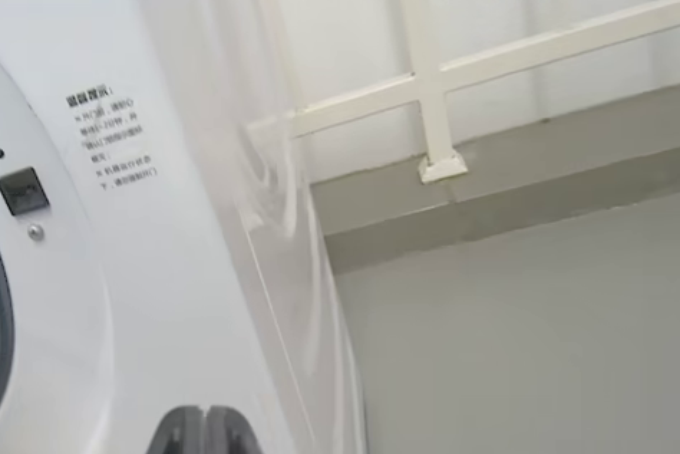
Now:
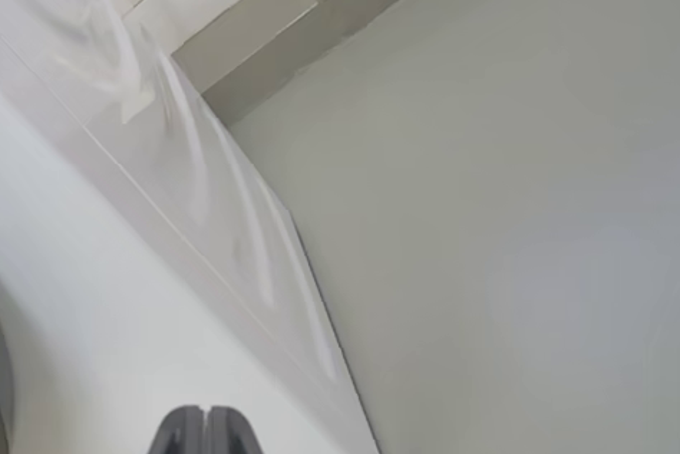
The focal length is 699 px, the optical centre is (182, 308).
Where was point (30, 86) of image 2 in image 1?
[233, 222]
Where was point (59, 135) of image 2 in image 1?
[242, 273]
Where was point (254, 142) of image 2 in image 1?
[354, 299]
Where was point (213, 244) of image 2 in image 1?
[311, 404]
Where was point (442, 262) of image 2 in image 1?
out of view
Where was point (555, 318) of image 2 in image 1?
out of view
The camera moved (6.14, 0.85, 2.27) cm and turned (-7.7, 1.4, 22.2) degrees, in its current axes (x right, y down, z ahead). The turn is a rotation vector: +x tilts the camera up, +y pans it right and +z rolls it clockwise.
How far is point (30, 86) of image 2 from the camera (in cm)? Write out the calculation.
In image 1: (233, 222)
Lens distortion: small
With the camera's turn undone = (233, 222) rotated by (7.7, -1.4, -22.2) degrees = (162, 117)
Parallax in x = 162 - 30 = 132 px
Pixels from centre = 162 - 182 = -20 px
Depth = (focal length × move right - pixels from centre × move ahead) / parallax = (699 × 6.14 - (-20) × 2.27) / 132 = (4291.86 - (-45.4)) / 132 = 4337.26 / 132 = 32.9 cm
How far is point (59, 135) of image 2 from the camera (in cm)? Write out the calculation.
In image 1: (242, 273)
Lens distortion: small
With the camera's turn undone = (242, 273) rotated by (7.7, -1.4, -22.2) degrees = (190, 163)
Parallax in x = 190 - 59 = 131 px
Pixels from centre = 190 - 182 = 8 px
Depth = (focal length × move right - pixels from centre × move ahead) / parallax = (699 × 6.14 - 8 × 2.27) / 131 = (4291.86 - 18.16) / 131 = 4273.7 / 131 = 32.6 cm
